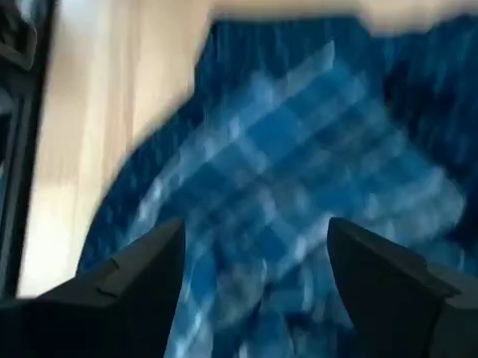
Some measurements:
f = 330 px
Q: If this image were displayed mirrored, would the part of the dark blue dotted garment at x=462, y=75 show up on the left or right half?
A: left
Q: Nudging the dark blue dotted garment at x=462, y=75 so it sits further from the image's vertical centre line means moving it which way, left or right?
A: right
